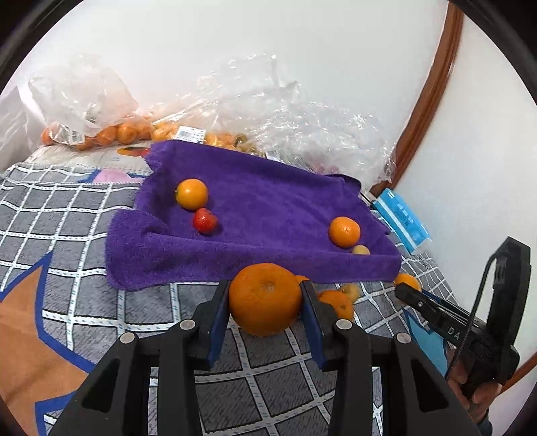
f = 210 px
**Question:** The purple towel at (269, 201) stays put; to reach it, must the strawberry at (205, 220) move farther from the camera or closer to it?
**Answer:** farther

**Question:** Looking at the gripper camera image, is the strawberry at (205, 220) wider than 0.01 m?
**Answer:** yep

